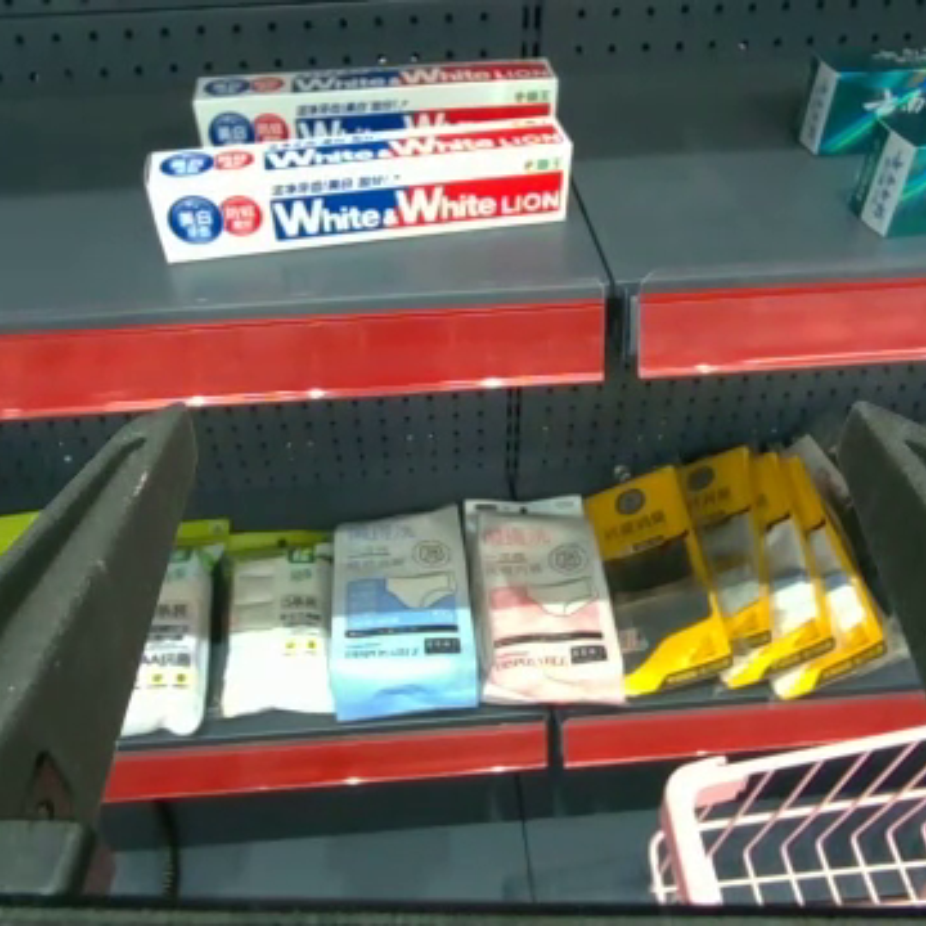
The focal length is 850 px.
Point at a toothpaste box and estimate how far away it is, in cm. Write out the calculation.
Location: (356, 101)
Endpoints: (197, 113), (556, 87)
Size in pixels = √((556 - 197)² + (113 - 87)²) = 360 px
Real size ≈ 20.5 cm
Depth = focal length · real size / size in pixels = 850 · 20.5 / 360 = 48.4 cm
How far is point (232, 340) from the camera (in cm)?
38.4
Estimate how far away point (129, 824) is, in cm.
99.2
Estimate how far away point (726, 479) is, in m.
0.822
